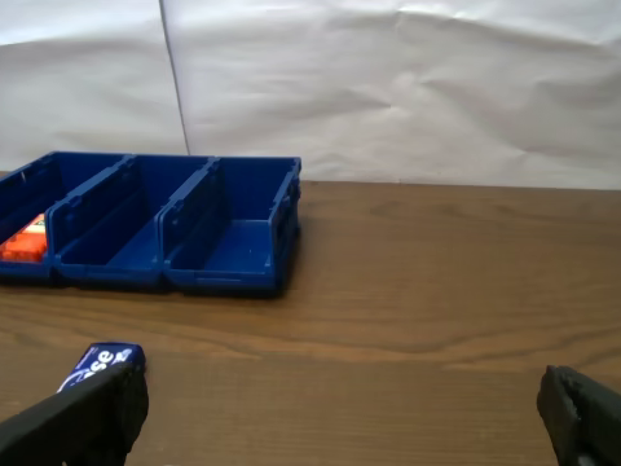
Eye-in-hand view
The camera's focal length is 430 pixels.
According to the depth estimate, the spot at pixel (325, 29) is 49.9 cm from the camera.
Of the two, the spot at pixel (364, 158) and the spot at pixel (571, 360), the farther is the spot at pixel (364, 158).
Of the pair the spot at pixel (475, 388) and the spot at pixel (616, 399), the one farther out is the spot at pixel (475, 388).
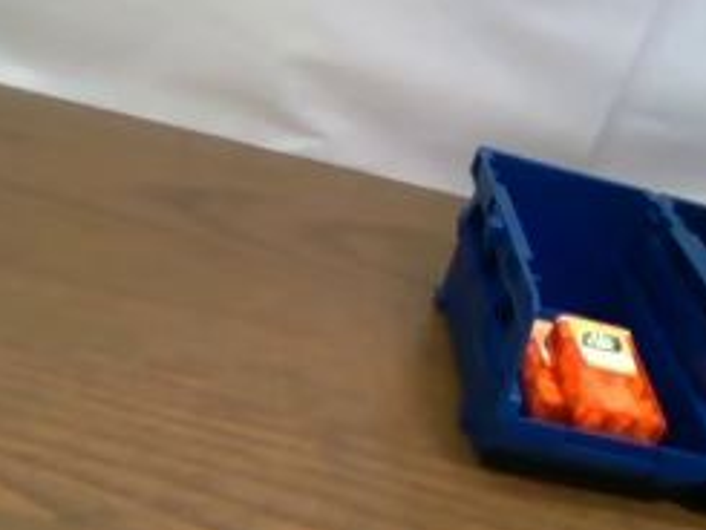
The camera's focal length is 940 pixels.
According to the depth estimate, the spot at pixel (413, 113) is 59.0 cm from the camera.
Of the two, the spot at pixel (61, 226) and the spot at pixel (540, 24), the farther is the spot at pixel (540, 24).
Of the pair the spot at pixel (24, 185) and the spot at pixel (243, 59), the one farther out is the spot at pixel (243, 59).
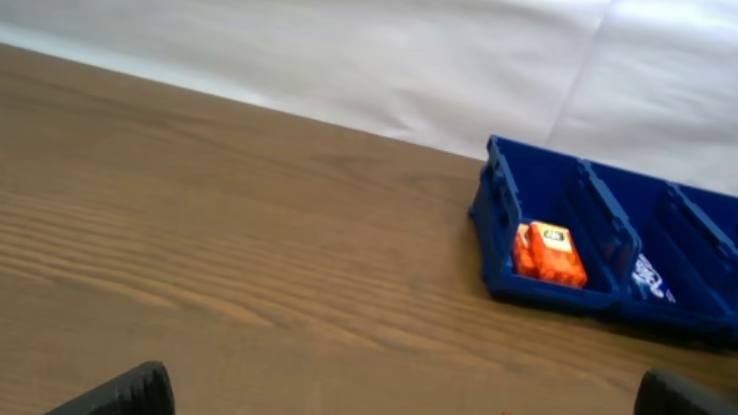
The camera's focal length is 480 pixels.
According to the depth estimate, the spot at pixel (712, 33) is 50.4 cm from the camera.
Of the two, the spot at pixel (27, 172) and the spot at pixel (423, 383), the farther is the spot at pixel (27, 172).
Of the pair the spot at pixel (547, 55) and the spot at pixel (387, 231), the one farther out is the spot at pixel (547, 55).
